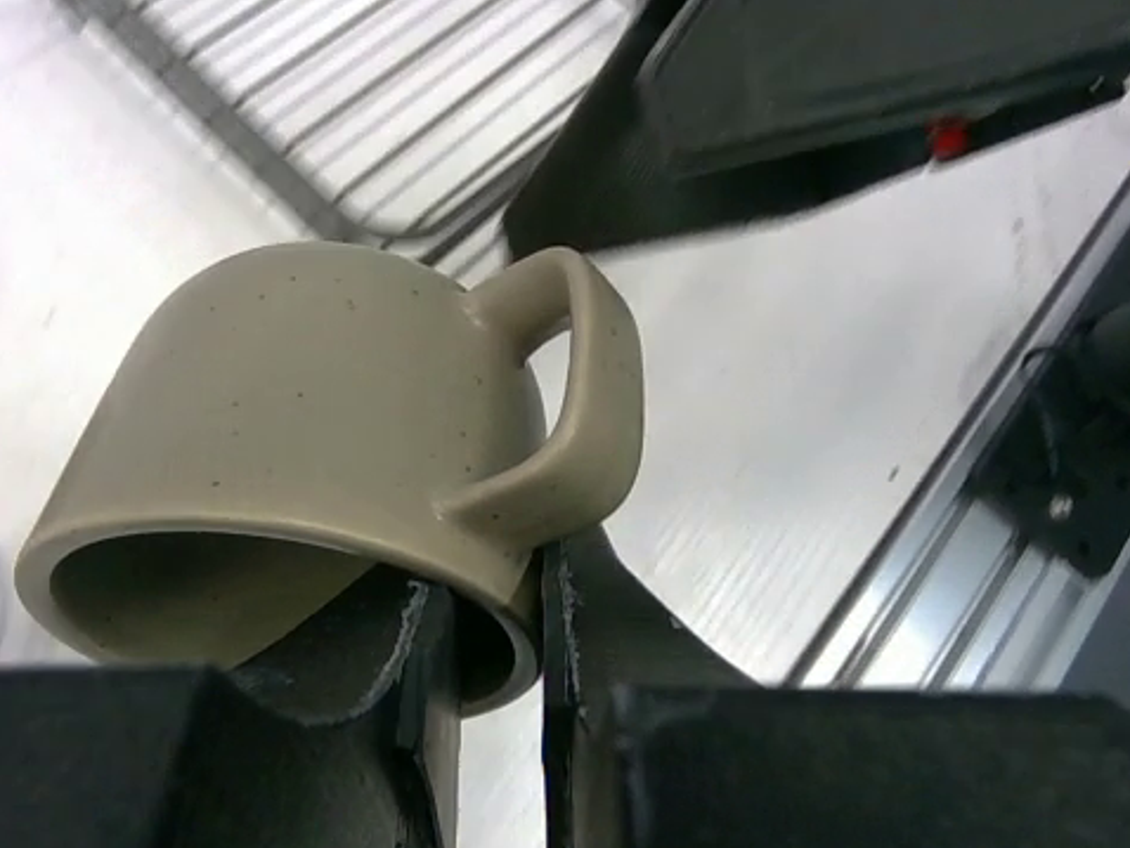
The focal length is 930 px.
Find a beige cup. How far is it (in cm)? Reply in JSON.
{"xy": [322, 416], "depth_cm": 10.4}
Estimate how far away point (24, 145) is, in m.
0.38
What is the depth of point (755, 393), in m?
0.41
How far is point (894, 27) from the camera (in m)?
0.11
